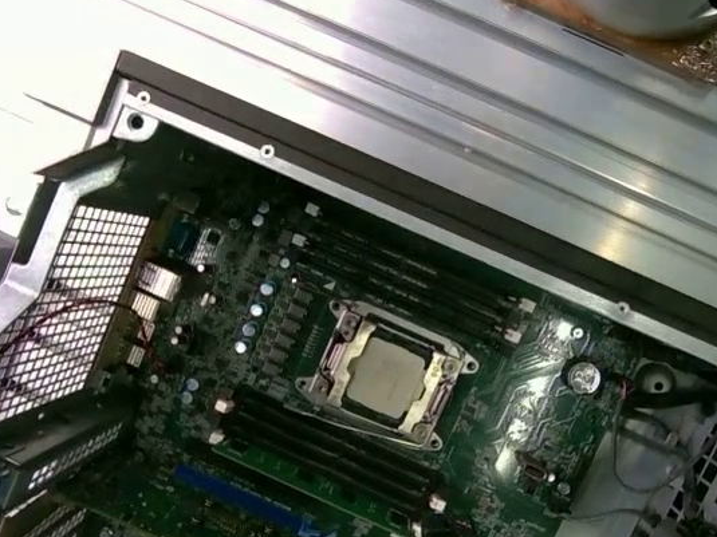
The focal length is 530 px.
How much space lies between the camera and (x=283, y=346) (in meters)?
0.350

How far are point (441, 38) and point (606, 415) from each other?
0.253 metres

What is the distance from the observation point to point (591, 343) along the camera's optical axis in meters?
0.335

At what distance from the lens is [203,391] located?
0.353 m

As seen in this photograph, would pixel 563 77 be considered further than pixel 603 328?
No

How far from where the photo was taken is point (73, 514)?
0.341m

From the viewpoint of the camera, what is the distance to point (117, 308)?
0.319 m

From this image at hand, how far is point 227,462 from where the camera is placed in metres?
0.341

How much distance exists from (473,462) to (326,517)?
103 mm

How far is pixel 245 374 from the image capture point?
13.83 inches

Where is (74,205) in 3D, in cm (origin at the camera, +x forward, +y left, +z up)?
(22.7, 11.9, 2.6)

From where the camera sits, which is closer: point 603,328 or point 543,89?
point 543,89

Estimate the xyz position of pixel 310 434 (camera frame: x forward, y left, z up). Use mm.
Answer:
(346, 32, -109)

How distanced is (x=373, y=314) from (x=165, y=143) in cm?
16.0

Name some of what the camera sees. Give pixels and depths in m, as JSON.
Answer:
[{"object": "cpu cover", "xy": [347, 332], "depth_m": 0.339}]

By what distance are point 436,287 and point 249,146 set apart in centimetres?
17.5

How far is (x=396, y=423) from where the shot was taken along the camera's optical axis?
0.337 meters
